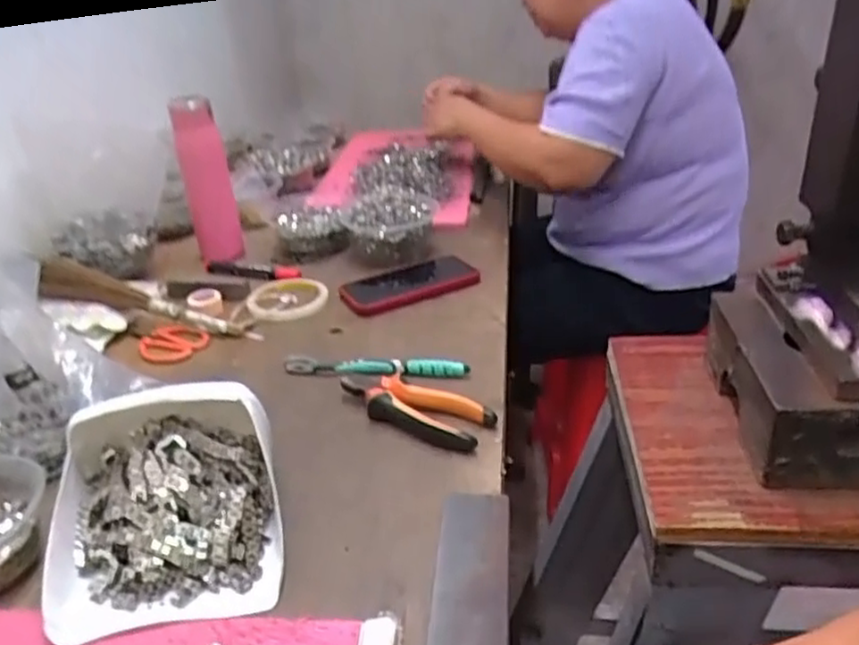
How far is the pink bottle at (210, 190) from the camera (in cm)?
97.9
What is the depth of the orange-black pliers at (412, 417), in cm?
64.4
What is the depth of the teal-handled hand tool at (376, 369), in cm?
71.6
